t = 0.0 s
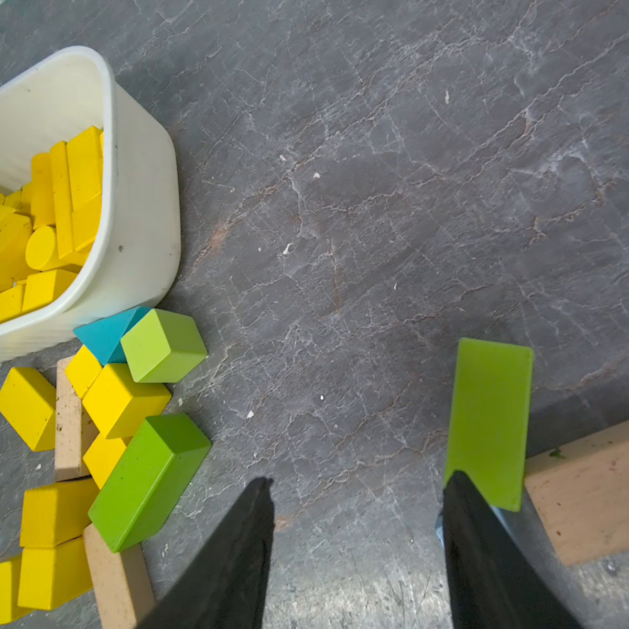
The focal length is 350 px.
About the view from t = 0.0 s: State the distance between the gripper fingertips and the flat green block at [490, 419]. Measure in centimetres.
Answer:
Approximately 7.1 cm
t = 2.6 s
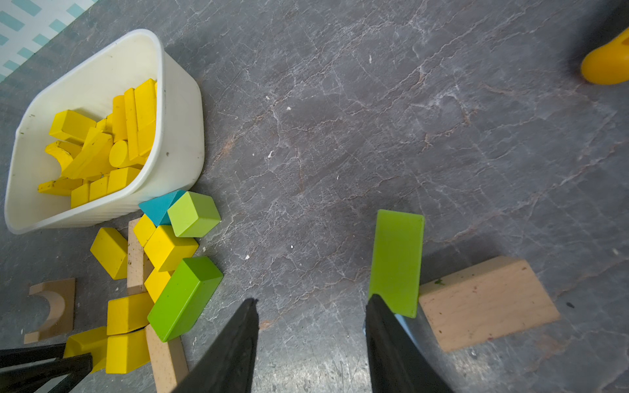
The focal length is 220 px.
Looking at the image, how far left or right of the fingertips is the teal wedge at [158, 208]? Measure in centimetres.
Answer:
Left by 15.3 cm
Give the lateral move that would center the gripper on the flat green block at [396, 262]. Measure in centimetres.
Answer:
Right by 5.5 cm
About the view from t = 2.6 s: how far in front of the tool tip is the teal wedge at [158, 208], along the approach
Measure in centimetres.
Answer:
Approximately 12.6 cm
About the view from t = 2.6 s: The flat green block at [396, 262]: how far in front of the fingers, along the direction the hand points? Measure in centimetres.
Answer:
Approximately 4.4 cm
